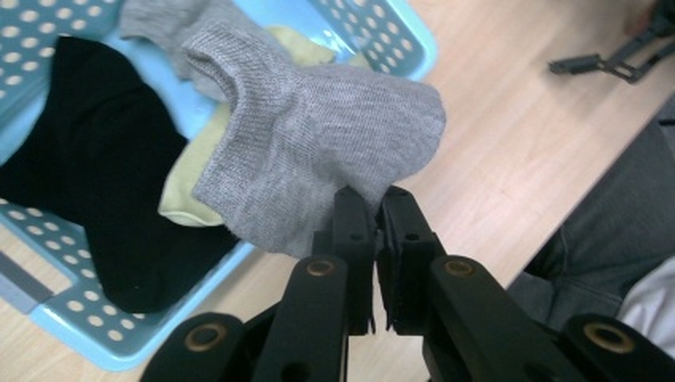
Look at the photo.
1. Is point (137, 164) further back in the scene than the grey sock seen at (319, 144)?
(1) Yes
(2) No
1
2. Tell me the distance from the camera to the black sock seen at (104, 191).
(1) 19.6 inches
(2) 10.3 inches
2
3. How distant is the black sock seen at (104, 191) from the grey sock seen at (319, 144)?
(1) 9.1 inches
(2) 36.2 inches
(3) 18.2 inches
(4) 4.6 inches
1
4. Is the separation between point (510, 276) and the camera under 6 inches?
(1) Yes
(2) No
2
5. How far does point (330, 101) lie from the point of view of this shot?
(1) 4.2 inches
(2) 0.9 inches
(3) 2.0 inches
(4) 0.4 inches
1
6. Work out how far point (113, 328) is from the camera's viewpoint.
(1) 25.8 inches
(2) 5.1 inches
(3) 8.7 inches
(4) 15.0 inches
3
